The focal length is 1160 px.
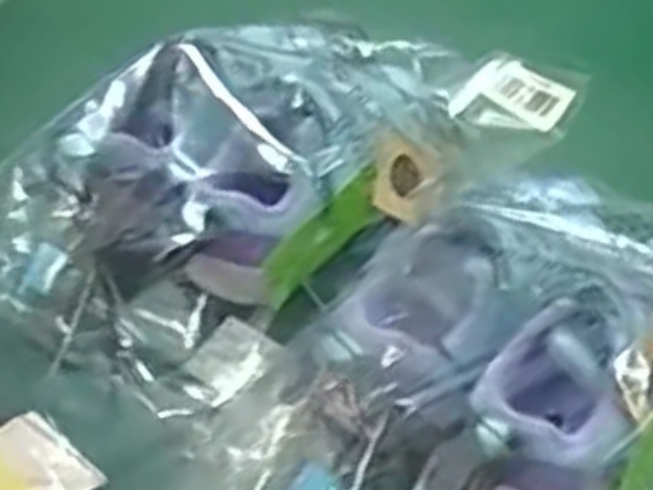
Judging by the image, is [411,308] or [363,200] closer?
[411,308]

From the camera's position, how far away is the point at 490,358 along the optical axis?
486 mm

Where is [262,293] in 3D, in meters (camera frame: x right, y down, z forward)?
(-0.031, 0.023, 0.557)

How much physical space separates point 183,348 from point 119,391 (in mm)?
35

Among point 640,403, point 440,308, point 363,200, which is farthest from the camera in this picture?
point 363,200

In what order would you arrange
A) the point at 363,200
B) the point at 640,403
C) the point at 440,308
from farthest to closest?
the point at 363,200, the point at 440,308, the point at 640,403

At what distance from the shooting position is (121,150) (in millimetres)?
560

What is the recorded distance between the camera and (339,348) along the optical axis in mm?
484

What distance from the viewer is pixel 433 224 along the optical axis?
1.663 feet

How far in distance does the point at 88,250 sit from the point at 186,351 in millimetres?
65

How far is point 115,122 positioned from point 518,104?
0.20 meters

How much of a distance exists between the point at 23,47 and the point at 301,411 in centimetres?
39.1

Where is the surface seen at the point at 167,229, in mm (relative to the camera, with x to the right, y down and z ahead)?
(-72, -7, 533)

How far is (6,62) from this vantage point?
0.76 meters

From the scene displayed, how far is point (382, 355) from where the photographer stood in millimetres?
488

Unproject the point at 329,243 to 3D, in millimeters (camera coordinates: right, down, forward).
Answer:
(1, -1, 566)

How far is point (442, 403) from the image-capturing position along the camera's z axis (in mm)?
482

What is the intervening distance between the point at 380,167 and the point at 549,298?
135 mm

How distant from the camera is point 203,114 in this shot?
56.8 centimetres

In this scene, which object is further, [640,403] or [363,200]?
[363,200]

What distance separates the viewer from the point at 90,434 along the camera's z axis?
0.50 m

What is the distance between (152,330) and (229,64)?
13.7 cm
